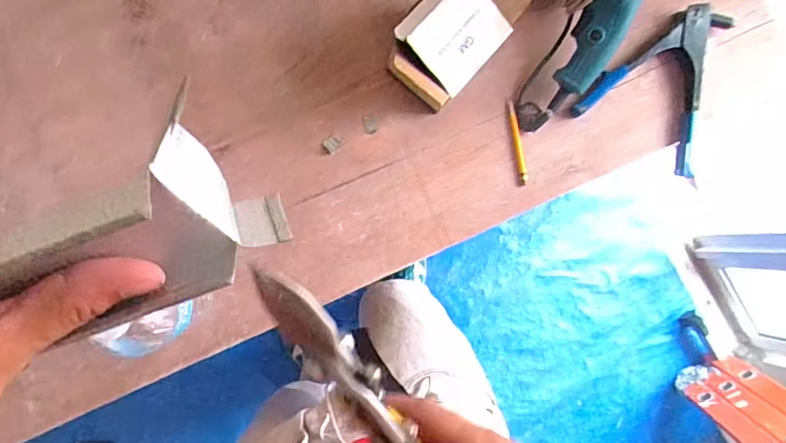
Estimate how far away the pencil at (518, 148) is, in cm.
72.2
